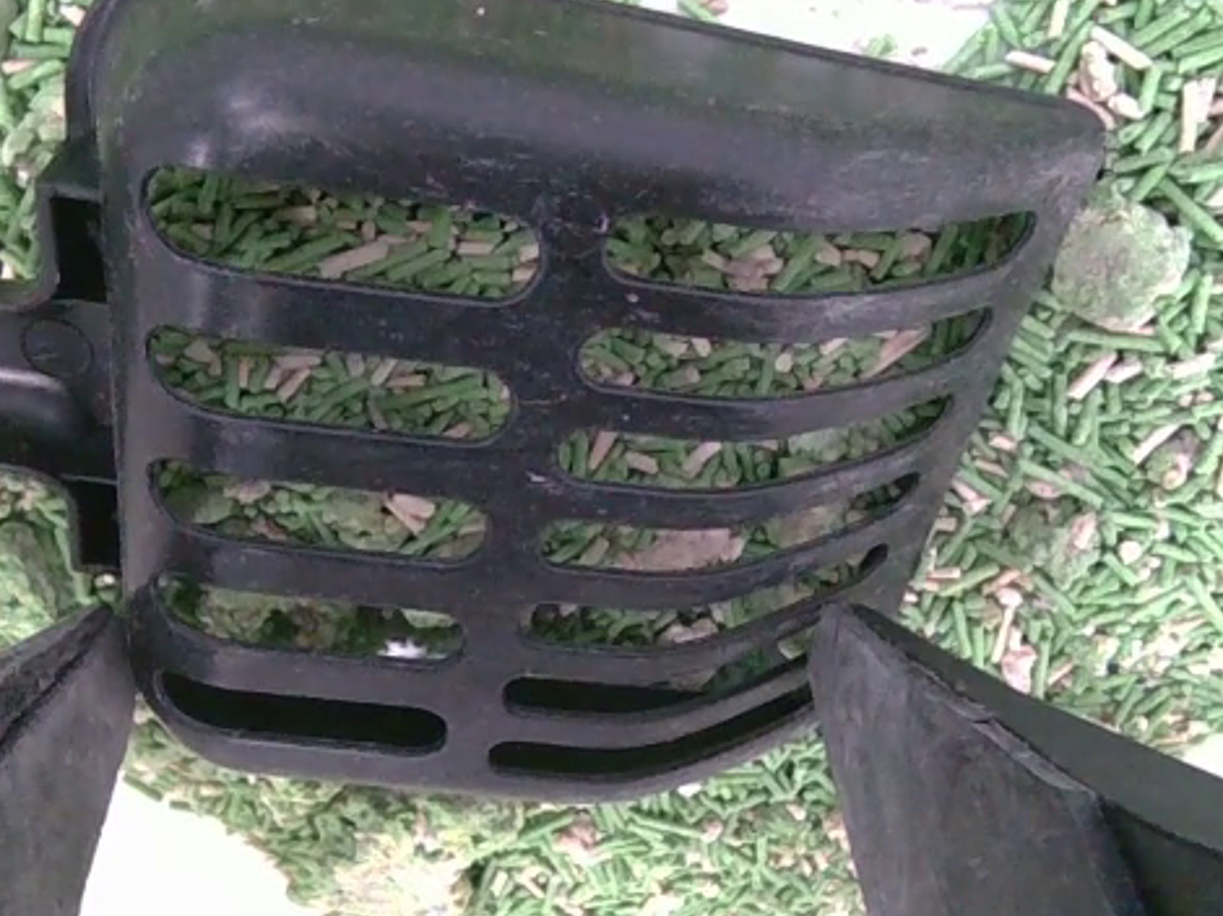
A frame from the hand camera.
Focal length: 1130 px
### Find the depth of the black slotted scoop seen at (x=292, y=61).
Roughly 3.7 in.

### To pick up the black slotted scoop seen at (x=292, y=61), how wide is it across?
Something like 3.7 in.

